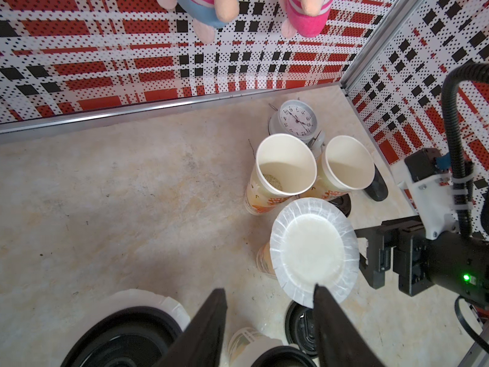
Could you estimate how far the white alarm clock at (293, 120) is from the fingertips of the gripper? [centimeters] 43.6
How far away does the black lid at (299, 325) sit from the point where this was shot? [centimeters] 35.7
Checking alignment with the black lid at (299, 325): does the arm go left or right? right
